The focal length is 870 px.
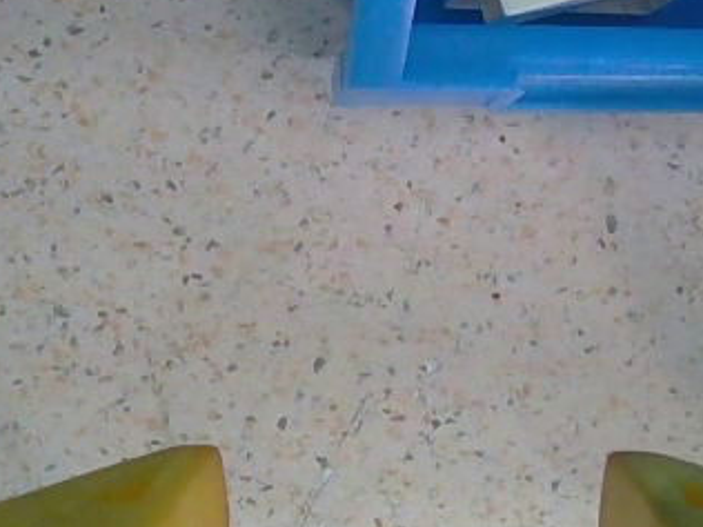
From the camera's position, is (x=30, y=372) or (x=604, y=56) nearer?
(x=604, y=56)

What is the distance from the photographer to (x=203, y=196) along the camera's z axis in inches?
9.48

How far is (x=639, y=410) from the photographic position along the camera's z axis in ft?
0.84

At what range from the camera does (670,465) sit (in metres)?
0.08

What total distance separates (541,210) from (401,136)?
4.7cm

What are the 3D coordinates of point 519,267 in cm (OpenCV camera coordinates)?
(4.9, 0.1, 25.2)

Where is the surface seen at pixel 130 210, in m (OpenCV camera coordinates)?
(-0.060, -0.015, 0.239)

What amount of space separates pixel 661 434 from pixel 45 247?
184 millimetres

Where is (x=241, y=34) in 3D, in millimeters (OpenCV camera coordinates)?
(-31, -64, 241)

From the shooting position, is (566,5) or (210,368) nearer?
(566,5)

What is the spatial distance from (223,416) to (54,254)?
0.207ft

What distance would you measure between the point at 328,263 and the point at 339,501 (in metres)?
0.07

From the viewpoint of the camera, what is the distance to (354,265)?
0.25 m

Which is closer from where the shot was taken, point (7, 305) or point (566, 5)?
point (566, 5)

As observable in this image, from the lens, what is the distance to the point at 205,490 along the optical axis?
87mm

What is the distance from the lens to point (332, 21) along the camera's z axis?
243 millimetres

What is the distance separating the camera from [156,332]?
0.789 ft

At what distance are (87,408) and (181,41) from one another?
0.336 ft

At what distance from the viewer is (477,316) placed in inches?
9.87

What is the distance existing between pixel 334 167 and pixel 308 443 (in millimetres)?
77

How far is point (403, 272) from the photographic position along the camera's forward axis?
0.25m
